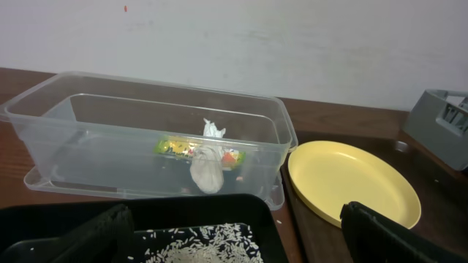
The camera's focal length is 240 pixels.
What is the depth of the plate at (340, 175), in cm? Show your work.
Physical size ≈ 17.5 cm
Opposite edges: (293, 183), (410, 185)
Size in the image = √((410 − 293)² + (185 − 183)²) = 117 px
Distance from the camera = focal length × physical size ÷ size in the image = 240 × 17.5 ÷ 117 = 35.9 cm
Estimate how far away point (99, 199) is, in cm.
28.6
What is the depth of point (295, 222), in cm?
29.0
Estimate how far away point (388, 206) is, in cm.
33.1
